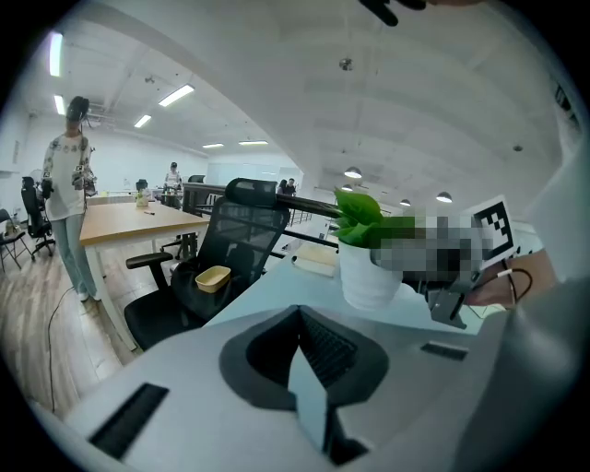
- What's the distance to the point at [259, 186] from the camera position?
(A) 158 centimetres (B) 76 centimetres
- (B)
- Which object, the point at [268, 187] or the point at [333, 143], has more distance to the camera?
(A) the point at [268, 187] (B) the point at [333, 143]
- (B)
- The point at [270, 205]: how much farther than the point at [337, 297]?
(A) 172 centimetres (B) 80 centimetres (C) 18 centimetres (D) 38 centimetres
- (D)
- Using depth, how far is the point at [270, 205] from the point at [333, 143]?
(A) 150 centimetres (B) 328 centimetres (C) 483 centimetres (D) 222 centimetres
- (C)
